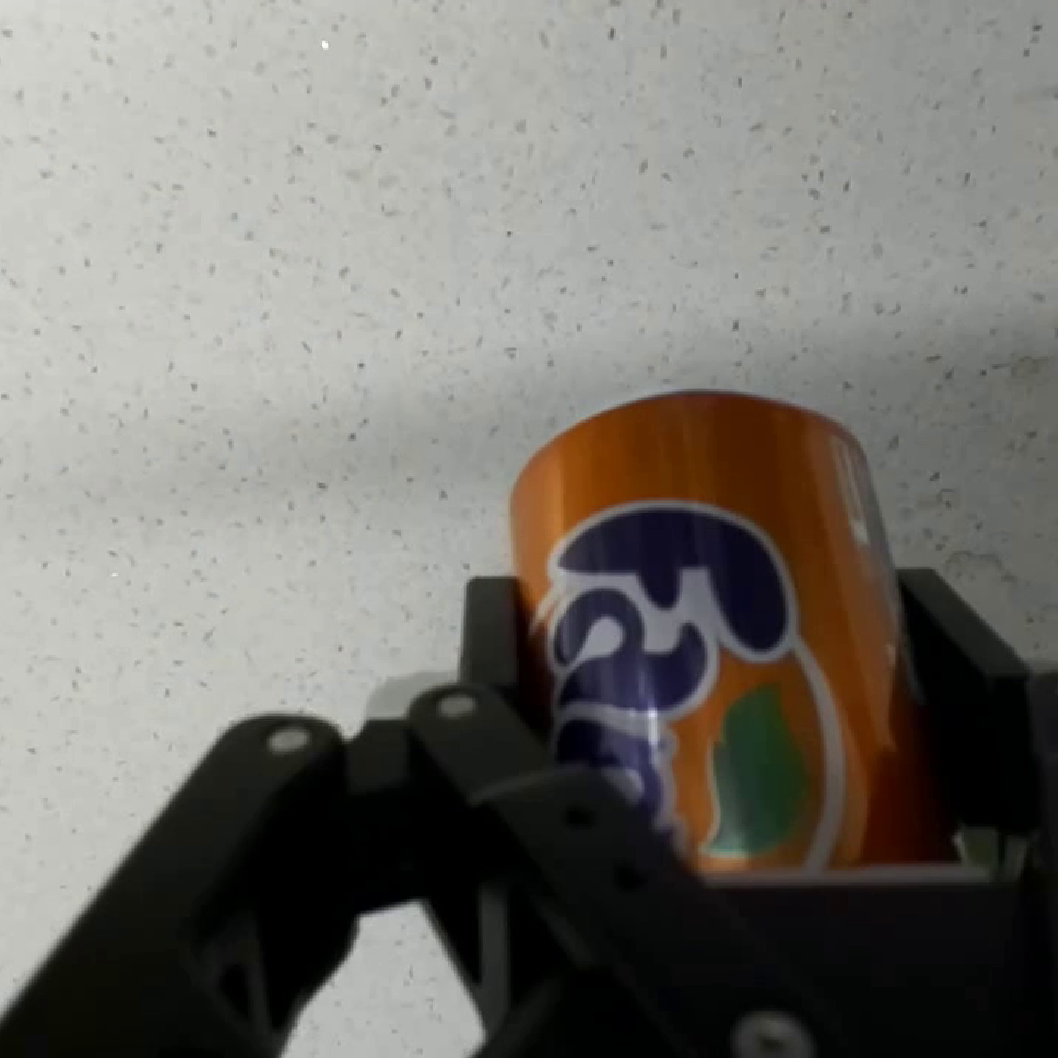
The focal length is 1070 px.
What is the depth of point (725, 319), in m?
0.304
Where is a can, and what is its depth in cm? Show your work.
Position in the image: (700, 456)
Edges: (546, 681), (900, 605)
Apparent size = √((900 - 546)² + (681 - 605)²) = 362 px
Physical size ≈ 4.9 cm
Depth = focal length × physical size / apparent size = 1070 × 4.9 / 362 = 14.5 cm
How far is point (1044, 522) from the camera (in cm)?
31.5
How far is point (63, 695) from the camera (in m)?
0.387
